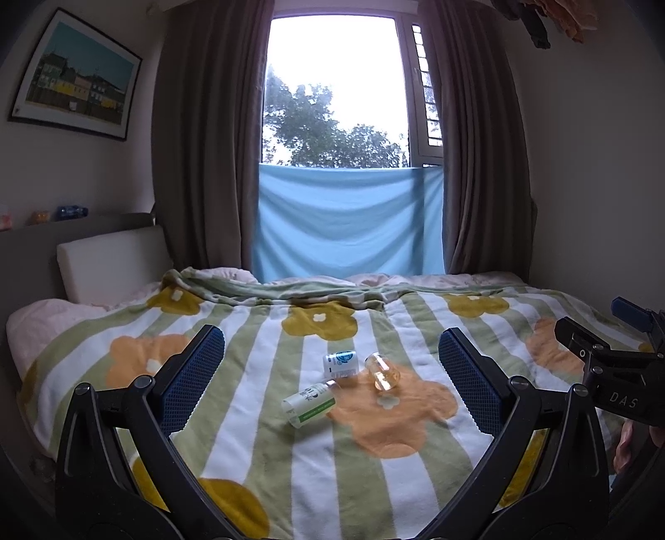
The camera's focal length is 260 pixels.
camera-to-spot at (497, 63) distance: 101 centimeters
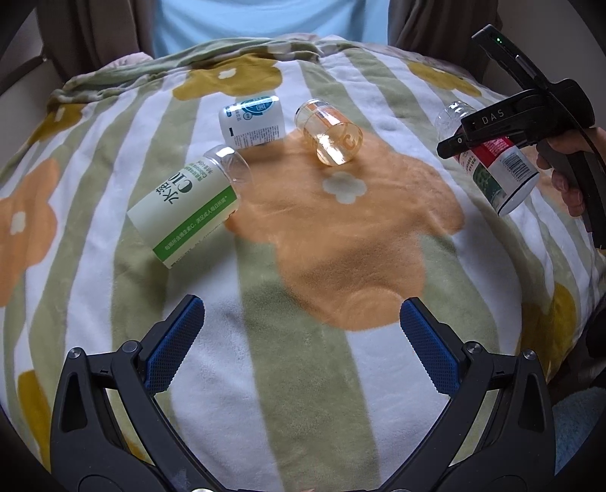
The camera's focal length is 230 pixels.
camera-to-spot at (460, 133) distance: 18 centimeters
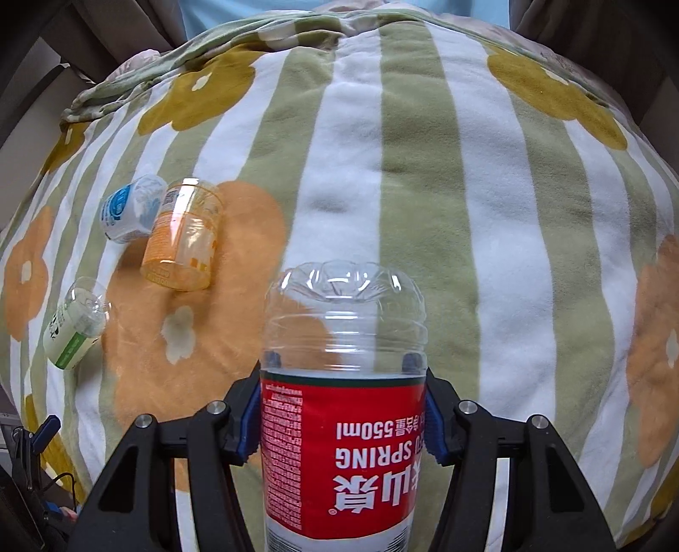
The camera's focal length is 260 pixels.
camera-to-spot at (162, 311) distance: 20 centimeters
